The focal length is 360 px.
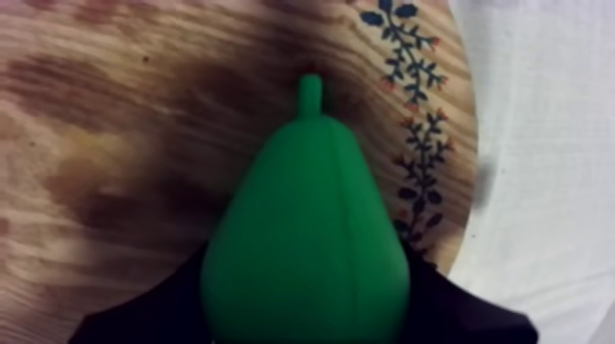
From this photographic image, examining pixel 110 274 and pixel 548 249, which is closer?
pixel 110 274

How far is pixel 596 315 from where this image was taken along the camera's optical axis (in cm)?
22.3

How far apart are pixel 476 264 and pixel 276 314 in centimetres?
11.9

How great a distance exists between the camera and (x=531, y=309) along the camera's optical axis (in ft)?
0.616

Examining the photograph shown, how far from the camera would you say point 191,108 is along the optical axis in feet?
0.350

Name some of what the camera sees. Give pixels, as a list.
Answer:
- green pear (307,239)

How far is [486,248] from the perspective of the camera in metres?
0.154

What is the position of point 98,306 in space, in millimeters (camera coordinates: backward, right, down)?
(-129, -98, 60)

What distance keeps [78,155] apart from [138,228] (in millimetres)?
35

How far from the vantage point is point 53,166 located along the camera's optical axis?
104 mm

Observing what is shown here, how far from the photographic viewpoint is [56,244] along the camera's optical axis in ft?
0.376

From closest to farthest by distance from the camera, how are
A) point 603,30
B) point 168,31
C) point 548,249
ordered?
point 168,31
point 603,30
point 548,249

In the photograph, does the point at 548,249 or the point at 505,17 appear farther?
the point at 548,249

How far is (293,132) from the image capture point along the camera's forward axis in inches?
3.64

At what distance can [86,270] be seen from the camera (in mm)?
122

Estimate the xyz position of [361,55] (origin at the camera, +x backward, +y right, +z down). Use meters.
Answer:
(-0.105, 0.013, -0.036)

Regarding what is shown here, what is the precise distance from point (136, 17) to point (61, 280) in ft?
0.373
